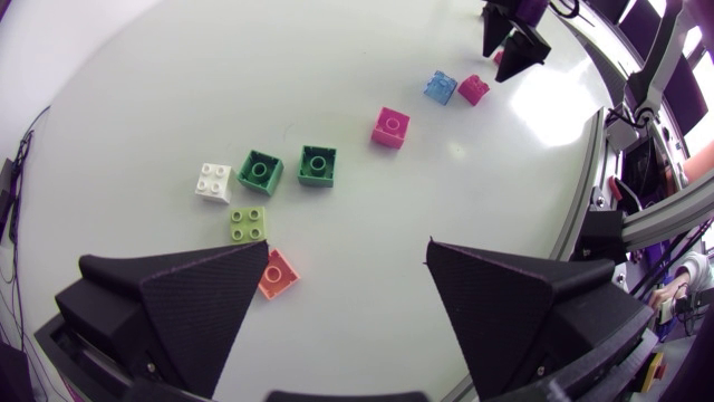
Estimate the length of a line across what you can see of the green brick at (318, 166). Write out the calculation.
Real size ≈ 3.2 cm
Edge pixels: (299, 165), (334, 168)
Size in the image = √((334 − 299)² + (168 − 165)²) = 35 px
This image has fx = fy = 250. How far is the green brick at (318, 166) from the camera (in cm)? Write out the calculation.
Distance from the camera = focal length × real size / size in the image = 250 × 3.2 / 35 = 22.9 cm
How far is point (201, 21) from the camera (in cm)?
33.3
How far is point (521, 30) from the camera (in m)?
0.212
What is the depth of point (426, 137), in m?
0.265
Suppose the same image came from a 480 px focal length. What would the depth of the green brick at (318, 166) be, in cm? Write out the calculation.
Distance from the camera = focal length × real size / size in the image = 480 × 3.2 / 35 = 43.9 cm
